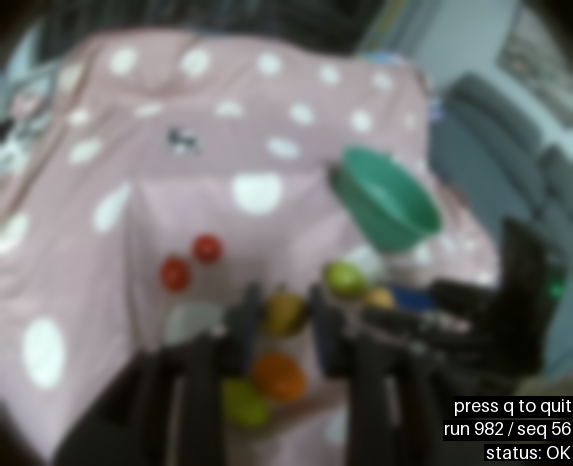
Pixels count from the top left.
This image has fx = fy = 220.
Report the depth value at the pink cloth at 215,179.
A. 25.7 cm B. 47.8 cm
A
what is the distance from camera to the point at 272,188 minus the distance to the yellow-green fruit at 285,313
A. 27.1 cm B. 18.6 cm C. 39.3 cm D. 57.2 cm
B
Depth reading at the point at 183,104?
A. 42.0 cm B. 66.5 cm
A
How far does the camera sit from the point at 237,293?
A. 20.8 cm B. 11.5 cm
A
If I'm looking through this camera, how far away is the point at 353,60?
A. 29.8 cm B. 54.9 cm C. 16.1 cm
B
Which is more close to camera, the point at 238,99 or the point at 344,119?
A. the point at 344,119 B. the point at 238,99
B
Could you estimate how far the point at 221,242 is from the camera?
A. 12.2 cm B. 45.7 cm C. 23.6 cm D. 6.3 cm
C
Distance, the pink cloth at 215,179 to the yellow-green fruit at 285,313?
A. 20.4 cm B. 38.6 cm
A
